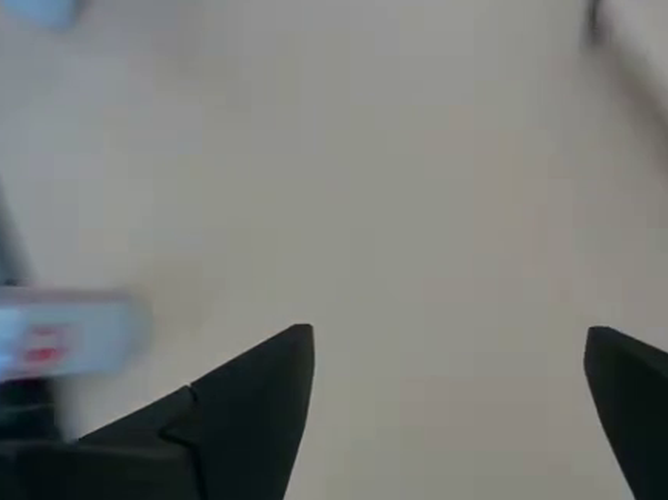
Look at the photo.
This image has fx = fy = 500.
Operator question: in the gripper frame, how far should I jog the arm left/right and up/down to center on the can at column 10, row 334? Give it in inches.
You'd move 10.2 inches left and 3.8 inches down.

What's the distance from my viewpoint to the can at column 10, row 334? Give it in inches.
About 12.2 inches from the camera.

